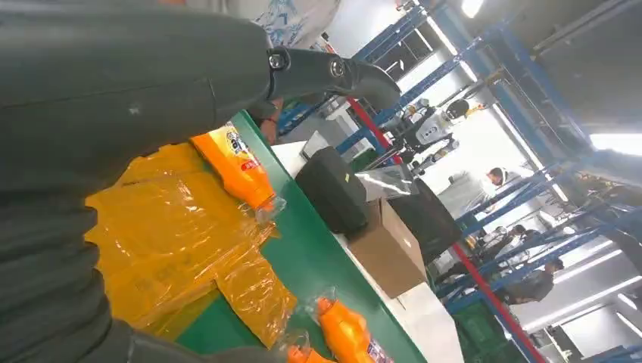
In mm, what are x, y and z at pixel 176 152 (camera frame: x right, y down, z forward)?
(-241, -50, 523)

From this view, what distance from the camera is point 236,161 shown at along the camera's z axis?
1.779 ft

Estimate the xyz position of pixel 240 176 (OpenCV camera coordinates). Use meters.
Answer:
(-0.142, -0.011, 0.543)

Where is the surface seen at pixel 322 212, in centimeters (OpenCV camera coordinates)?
(-0.6, 7.6, 86.0)

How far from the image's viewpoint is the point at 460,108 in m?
3.030

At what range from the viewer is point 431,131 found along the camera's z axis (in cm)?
311.2

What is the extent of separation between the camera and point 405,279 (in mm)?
881

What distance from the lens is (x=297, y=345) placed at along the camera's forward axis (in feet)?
1.398

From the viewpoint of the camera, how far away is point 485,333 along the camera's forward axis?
7.911 feet

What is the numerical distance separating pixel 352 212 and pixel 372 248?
0.115 metres

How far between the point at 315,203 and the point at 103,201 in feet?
1.807

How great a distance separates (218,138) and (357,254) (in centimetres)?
51.1

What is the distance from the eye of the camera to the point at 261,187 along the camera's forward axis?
22.07 inches

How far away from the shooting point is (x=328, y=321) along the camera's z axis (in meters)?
0.525

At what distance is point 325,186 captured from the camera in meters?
0.849
